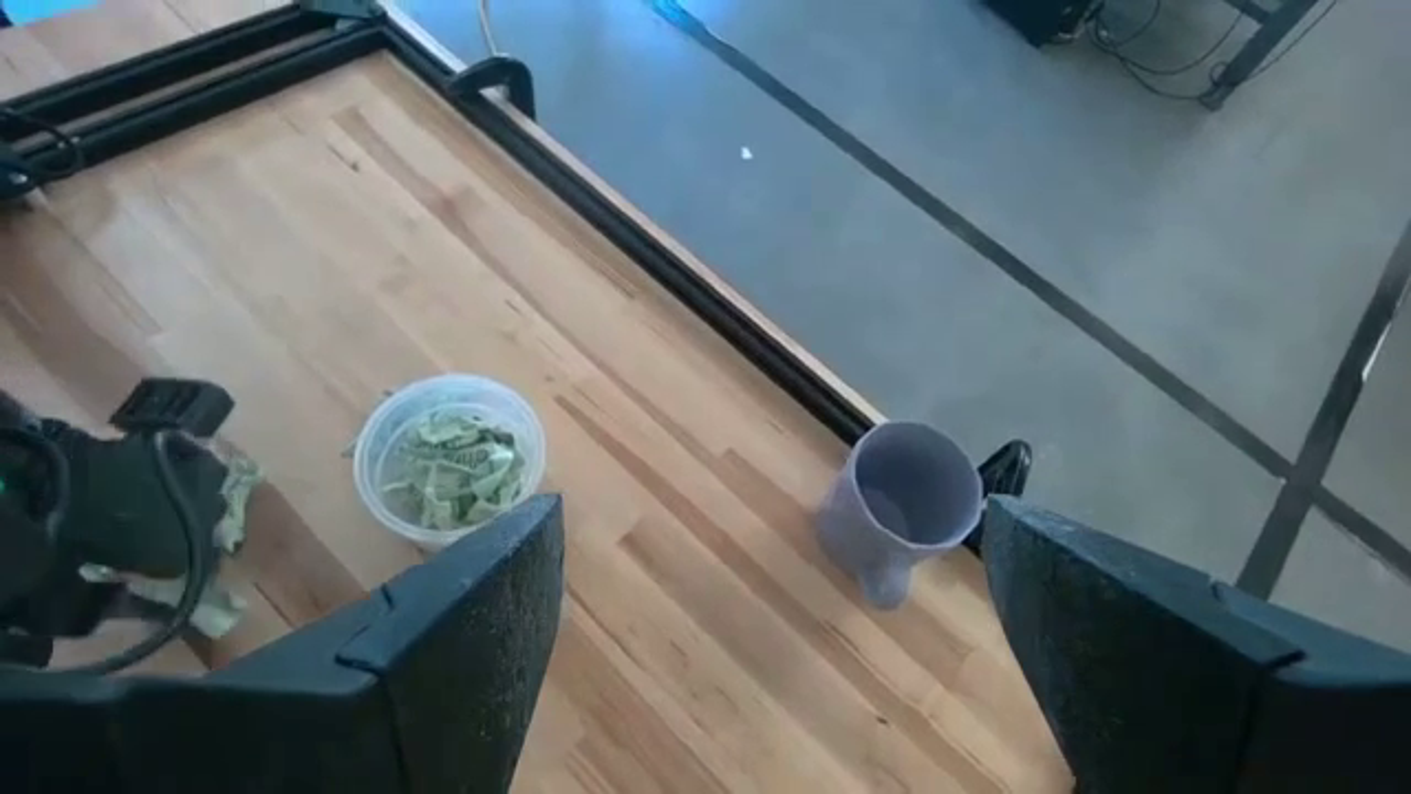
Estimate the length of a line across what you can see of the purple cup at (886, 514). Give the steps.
True span: about 11.3 cm
Endpoints: (838, 563), (955, 446)
Span in pixels = sqrt((955 - 838)^2 + (563 - 446)^2) = 165 px
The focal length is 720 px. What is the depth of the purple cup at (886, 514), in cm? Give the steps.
Distance from the camera = focal length * true span / span in pixels = 720 * 11.3 / 165 = 49.3 cm
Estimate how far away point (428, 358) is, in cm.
53.9
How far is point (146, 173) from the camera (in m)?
0.57
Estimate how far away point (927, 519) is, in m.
0.49
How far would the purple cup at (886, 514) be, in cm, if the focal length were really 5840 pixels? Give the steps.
Distance from the camera = focal length * true span / span in pixels = 5840 * 11.3 / 165 = 400.0 cm
